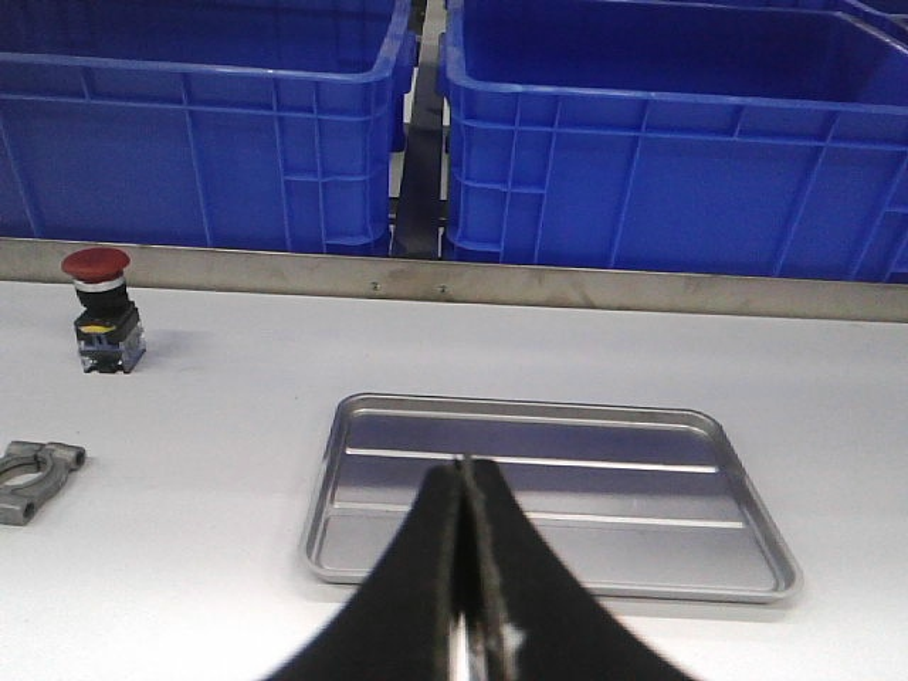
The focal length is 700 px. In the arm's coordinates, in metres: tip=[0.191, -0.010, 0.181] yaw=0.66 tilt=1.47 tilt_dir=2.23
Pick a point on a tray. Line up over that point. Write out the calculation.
Tray: pixel (641, 495)
Where the gripper would land: below the image
Error right in the image ≈ 0.103 m
Error up in the image ≈ 0.215 m
Image right, in the arm's axes = (cos(yaw), sin(yaw)) = (cos(0.66), sin(0.66)) = (0.790, 0.613)
Image up, in the arm's axes = (-sin(yaw), cos(yaw)) = (-0.613, 0.790)
Move = error right * image right + error up * image up = 0.103 * (0.790, 0.613) + 0.215 * (-0.613, 0.790) = (-0.050, 0.233) m
Goal = tip + move = (0.191, -0.010) + (-0.050, 0.233) = (0.141, 0.223) m
Length of the move = sqrt((-0.050)^2 + 0.233^2) = 0.238 m
Lined up to begin with (within 0.02 m)? 0.238 >= 0.02, so no
